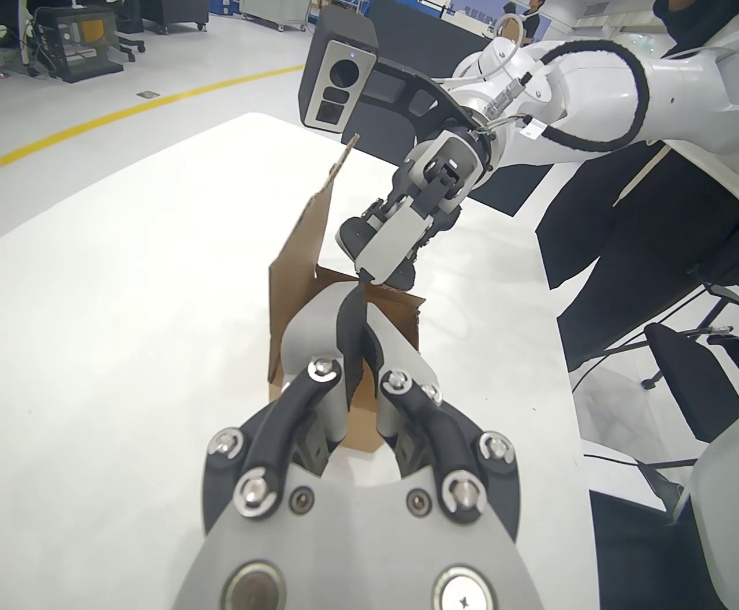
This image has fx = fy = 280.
In this image, which is closer: the spot at pixel 398,57 or the spot at pixel 542,442?
spot at pixel 542,442
From this vantage point, how far off is the spot at pixel 106,342? [cm] Just the number.
20.8
So how far away from us is the spot at pixel 267,107 in this picture? [cm] Just the number.
214.3
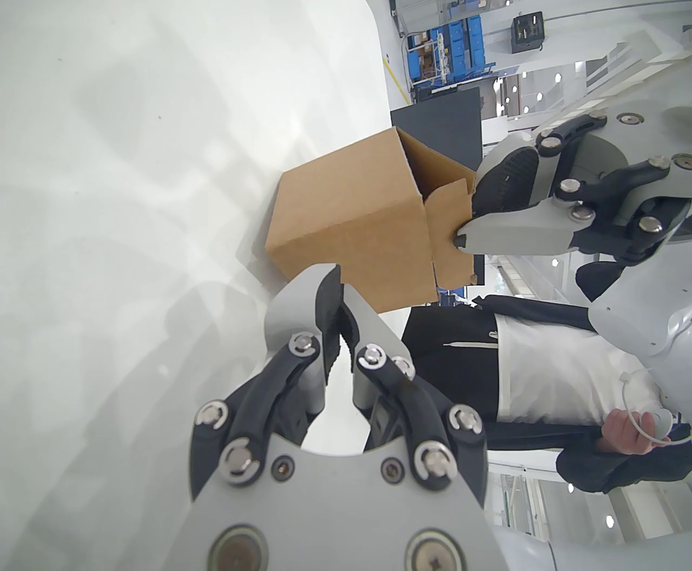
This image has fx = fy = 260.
In this image, which is closer: the spot at pixel 136,133 or the spot at pixel 431,37?
spot at pixel 136,133
From this vantage point, how far off is the spot at pixel 594,509? [cm] Just the number.
386.8
So how far away from us is the spot at pixel 444,46 in this picture? [cm] Just the number.
526.3
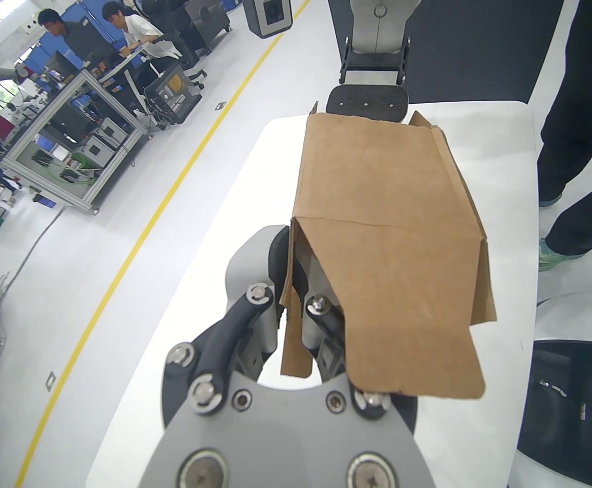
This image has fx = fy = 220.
In this image, which is closer: the spot at pixel 139,37 or the spot at pixel 122,305?
spot at pixel 122,305
From this vantage point, how far off is the spot at pixel 83,94? [cm] Just the number.
254.2
So how far away from us is the spot at pixel 516,405 in this picture? [cm] Just the number.
21.8
